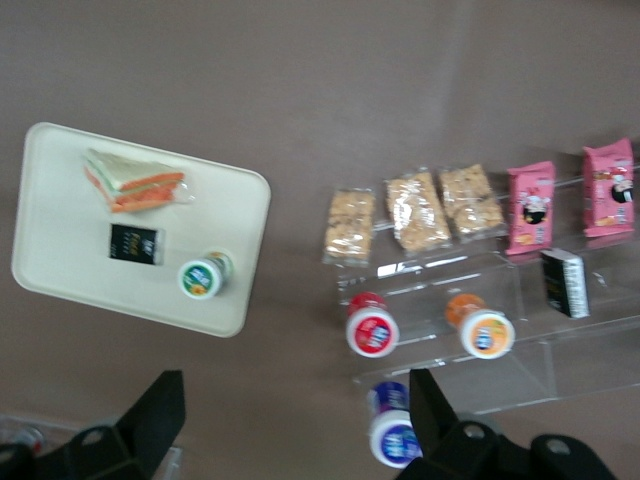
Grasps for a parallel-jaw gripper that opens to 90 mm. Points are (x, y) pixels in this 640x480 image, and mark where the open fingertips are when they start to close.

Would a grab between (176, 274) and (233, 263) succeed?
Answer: Yes

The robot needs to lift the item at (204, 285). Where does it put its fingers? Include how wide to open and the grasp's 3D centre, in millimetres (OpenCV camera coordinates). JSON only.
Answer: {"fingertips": [[190, 253], [222, 296]], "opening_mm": 75, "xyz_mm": [-167, 49, 547]}

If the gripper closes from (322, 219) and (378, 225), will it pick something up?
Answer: Yes

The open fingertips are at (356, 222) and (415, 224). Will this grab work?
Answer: No

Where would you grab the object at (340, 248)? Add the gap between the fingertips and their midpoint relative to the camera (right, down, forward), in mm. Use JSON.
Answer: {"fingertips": [[321, 221], [378, 229]], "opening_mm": 82, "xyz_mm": [37, -22, 560]}

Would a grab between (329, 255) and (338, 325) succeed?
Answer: No

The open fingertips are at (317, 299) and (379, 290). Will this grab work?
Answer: No

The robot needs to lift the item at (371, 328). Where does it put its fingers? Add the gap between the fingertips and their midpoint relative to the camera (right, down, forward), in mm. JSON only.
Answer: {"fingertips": [[338, 331], [402, 317]], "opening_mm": 78, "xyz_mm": [55, 100, 460]}

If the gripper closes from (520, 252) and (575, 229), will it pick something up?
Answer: No

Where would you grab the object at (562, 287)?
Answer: [[533, 289], [588, 268]]

